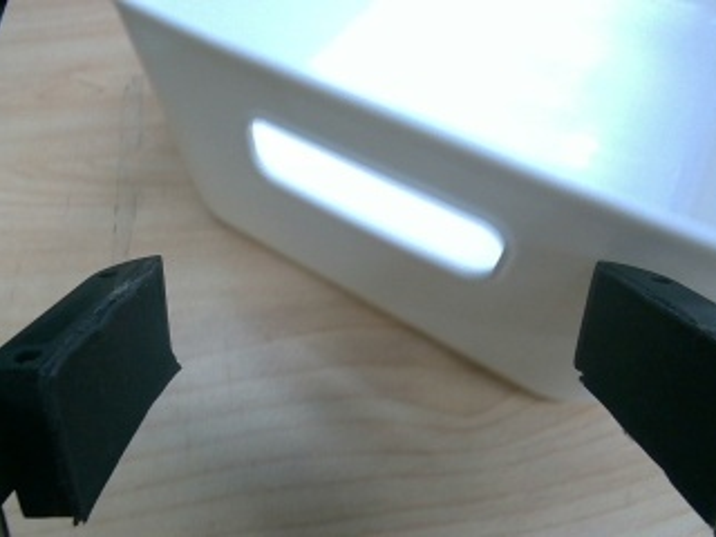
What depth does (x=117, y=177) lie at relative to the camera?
0.210 metres

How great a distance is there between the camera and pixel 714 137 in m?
0.229

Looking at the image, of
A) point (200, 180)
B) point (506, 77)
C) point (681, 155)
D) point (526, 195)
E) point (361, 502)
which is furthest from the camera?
point (506, 77)

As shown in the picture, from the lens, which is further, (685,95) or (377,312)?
(685,95)

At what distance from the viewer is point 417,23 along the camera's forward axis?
0.893ft

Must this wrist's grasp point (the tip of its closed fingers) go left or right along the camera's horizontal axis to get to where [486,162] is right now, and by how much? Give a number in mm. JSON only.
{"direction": "right", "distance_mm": 23}

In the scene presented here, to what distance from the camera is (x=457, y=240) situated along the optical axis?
194 millimetres

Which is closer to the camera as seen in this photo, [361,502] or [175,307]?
[361,502]

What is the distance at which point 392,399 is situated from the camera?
16.3 centimetres

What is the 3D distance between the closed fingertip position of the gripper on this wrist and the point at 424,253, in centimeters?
3.1

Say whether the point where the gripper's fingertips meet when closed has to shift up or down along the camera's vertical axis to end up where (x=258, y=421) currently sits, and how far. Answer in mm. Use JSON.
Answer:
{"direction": "down", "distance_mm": 43}

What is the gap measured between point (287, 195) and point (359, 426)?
7.8cm

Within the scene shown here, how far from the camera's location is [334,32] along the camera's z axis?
25.8cm

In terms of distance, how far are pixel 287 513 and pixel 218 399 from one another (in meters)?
0.043

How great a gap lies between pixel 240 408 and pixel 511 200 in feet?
0.355

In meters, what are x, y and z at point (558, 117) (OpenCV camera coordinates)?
(0.095, -0.072, 0.237)

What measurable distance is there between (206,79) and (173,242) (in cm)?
8.3

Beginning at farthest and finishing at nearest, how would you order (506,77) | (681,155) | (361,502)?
(506,77)
(681,155)
(361,502)

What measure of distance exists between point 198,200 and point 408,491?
140 mm

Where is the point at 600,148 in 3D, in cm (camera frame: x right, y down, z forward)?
(11.0, -5.4, 22.6)

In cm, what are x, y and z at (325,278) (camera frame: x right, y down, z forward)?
(-1.3, 0.4, 18.6)

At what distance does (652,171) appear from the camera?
21.9cm

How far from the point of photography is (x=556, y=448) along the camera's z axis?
15.6cm

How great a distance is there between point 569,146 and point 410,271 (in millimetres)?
126

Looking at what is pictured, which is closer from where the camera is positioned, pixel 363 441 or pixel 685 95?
pixel 363 441

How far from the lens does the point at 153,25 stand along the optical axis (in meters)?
0.124

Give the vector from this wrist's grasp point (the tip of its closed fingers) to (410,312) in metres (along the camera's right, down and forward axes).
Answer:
(0.015, 0.007, 0.051)
